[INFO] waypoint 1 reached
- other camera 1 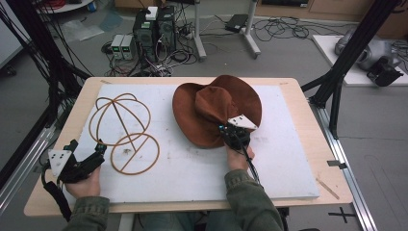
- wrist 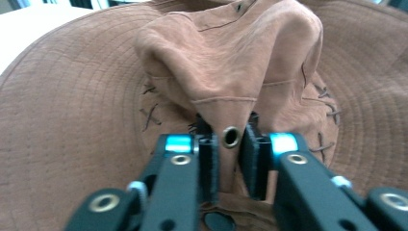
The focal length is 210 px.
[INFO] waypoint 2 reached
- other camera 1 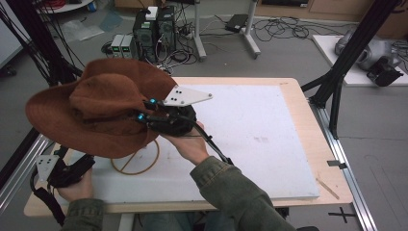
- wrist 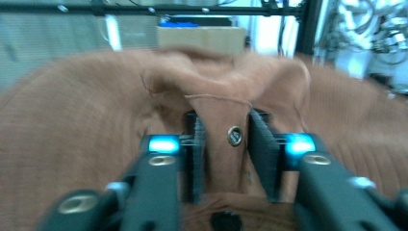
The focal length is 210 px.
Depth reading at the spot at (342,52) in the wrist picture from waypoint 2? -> 102in
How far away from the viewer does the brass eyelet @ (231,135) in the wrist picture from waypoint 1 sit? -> 4in
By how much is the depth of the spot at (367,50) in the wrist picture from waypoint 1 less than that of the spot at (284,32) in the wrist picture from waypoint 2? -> 38in
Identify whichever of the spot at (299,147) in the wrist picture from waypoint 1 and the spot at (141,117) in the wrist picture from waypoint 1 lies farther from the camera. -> the spot at (141,117) in the wrist picture from waypoint 1
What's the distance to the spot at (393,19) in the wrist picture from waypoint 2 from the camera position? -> 93in
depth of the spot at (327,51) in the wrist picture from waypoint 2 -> 107in
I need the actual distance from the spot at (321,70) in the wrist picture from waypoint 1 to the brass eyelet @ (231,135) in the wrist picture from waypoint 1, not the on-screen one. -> 7in
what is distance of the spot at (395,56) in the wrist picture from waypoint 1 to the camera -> 7in
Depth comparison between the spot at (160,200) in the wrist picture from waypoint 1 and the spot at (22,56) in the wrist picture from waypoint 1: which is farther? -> the spot at (22,56) in the wrist picture from waypoint 1
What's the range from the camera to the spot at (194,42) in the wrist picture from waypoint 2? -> 58in
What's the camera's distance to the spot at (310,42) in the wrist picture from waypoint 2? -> 47in
